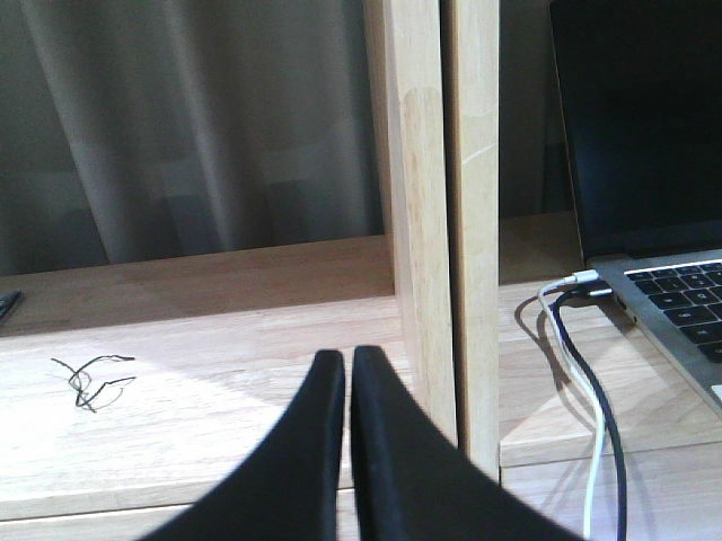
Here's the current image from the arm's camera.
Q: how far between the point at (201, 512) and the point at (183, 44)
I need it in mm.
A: It's about 576 millimetres.
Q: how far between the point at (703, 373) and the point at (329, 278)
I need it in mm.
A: It's about 292 millimetres.
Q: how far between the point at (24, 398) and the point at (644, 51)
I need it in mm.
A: It's about 512 millimetres.
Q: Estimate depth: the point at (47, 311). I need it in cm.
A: It's roughly 51 centimetres from the lens.
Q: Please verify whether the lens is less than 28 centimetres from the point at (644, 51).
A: No.
